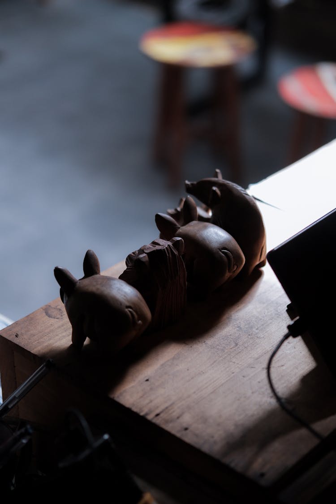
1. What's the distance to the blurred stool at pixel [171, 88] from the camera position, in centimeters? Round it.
224 cm
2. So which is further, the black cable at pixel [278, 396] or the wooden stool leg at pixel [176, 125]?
the wooden stool leg
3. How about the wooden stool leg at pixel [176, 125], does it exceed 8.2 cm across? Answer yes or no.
no
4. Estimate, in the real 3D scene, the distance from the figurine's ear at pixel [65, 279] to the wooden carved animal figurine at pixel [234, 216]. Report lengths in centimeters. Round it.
24 cm
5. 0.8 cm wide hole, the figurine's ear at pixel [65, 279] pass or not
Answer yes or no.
no
